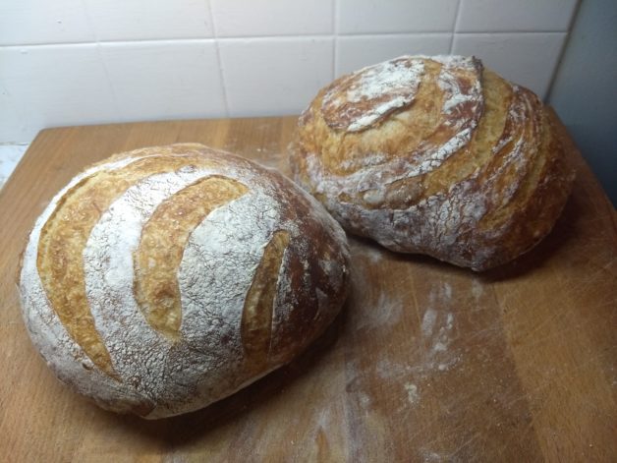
(1) Depth of the square wall tile at <165, 80> from the viewer?
Solution: About 63.9 centimeters.
